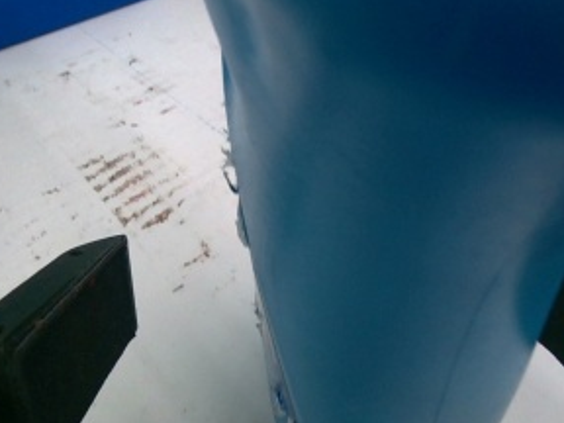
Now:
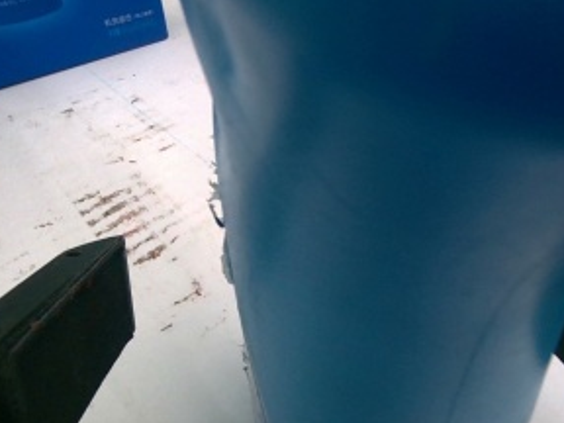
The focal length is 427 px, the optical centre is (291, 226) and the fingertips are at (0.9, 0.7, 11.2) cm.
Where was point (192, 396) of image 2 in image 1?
[206, 352]
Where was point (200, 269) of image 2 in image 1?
[208, 230]
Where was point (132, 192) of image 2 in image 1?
[136, 157]
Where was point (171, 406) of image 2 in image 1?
[186, 361]
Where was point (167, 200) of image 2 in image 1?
[171, 163]
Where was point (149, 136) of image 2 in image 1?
[149, 98]
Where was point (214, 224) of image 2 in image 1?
[226, 189]
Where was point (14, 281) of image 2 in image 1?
[27, 248]
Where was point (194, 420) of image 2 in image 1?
[209, 373]
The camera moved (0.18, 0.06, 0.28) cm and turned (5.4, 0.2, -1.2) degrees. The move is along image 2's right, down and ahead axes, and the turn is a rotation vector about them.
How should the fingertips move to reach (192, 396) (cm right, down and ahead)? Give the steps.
Same point in image 1: (206, 352)
Lens distortion: small
Without the rotation = (206, 352) rotated by (-5.4, -0.2, 1.2) degrees = (198, 395)
Parallax in x = 198 − 192 = 6 px, too small to triangulate
Depth ≈ 15.5 cm
Right of the camera = (x − centre x) × depth ÷ focal length = (192 − 291) × 15.5 ÷ 427 = -3.6 cm
Down from the camera = (y − centre y) × depth ÷ focal length = (396 − 226) × 15.5 ÷ 427 = 6.2 cm
From the fingertips = (right, down, depth) − fingertips = (-3.6, 6.2, 15.5) − (0.9, 0.7, 11.2) = (-4.5, 5.5, 4.3) cm
Between the fingers? no
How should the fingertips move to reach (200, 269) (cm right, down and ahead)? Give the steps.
Same point in image 1: (208, 230)
Lens distortion: small
Without the rotation = (208, 230) rotated by (-5.4, -0.2, 1.2) degrees = (206, 269)
Parallax in x = 206 − 200 = 6 px, too small to triangulate
Depth ≈ 19.9 cm
Right of the camera = (x − centre x) × depth ÷ focal length = (200 − 291) × 19.9 ÷ 427 = -4.2 cm
Down from the camera = (y − centre y) × depth ÷ focal length = (269 − 226) × 19.9 ÷ 427 = 2.0 cm
From the fingertips = (right, down, depth) − fingertips = (-4.2, 2.0, 19.9) − (0.9, 0.7, 11.2) = (-5.1, 1.3, 8.7) cm
Between the fingers? no
